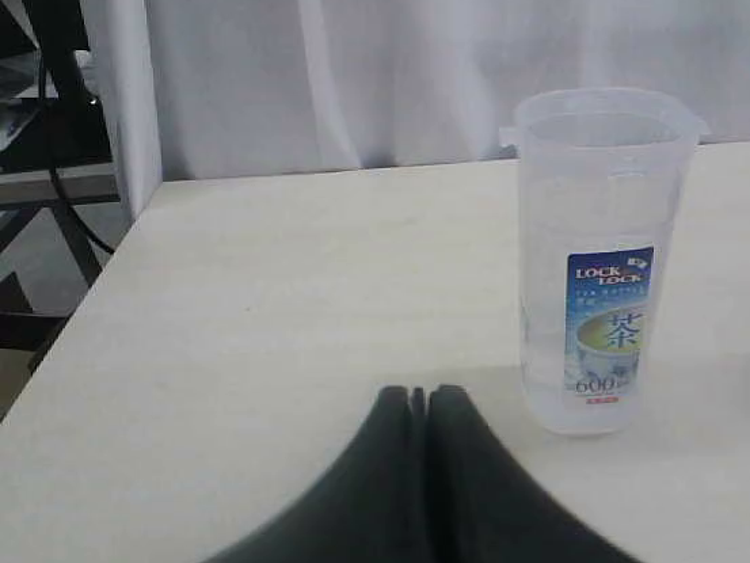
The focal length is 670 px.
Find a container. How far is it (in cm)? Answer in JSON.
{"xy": [597, 257], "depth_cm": 29.7}
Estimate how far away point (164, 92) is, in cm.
62.6
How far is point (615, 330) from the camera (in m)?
0.321
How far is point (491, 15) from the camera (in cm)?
60.2
